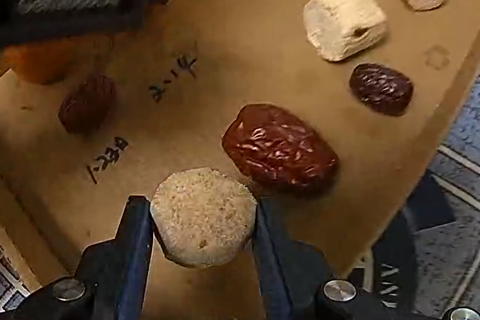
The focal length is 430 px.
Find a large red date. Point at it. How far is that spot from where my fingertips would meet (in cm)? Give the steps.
Where the fingertips would meet: at (200, 214), depth ≈ 12.9 cm
Large red date: at (278, 150), depth ≈ 14.8 cm
Forward = object depth - fingertip depth = 14.8 - 12.9 = 1.9 cm
Right of the fingertips ≈ 2.8 cm
Down from the fingertips ≈ -1.8 cm
Total distance = √(forward² + right² + down²) = √(1.9² + 2.8² + (-1.8)²) = 3.8 cm
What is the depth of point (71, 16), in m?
0.09
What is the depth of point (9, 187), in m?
0.18
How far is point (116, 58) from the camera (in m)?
0.21
